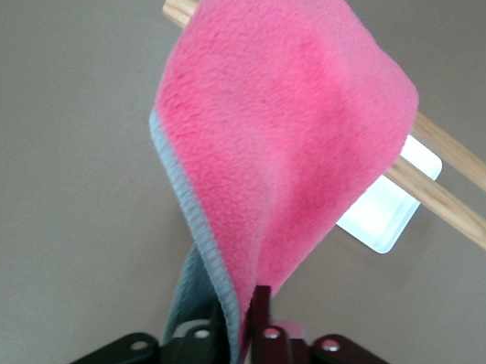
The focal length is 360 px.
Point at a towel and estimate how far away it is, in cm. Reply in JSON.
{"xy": [285, 111], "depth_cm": 15.6}
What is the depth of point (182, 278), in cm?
14.6
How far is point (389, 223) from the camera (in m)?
0.33
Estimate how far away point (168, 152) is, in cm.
12.8
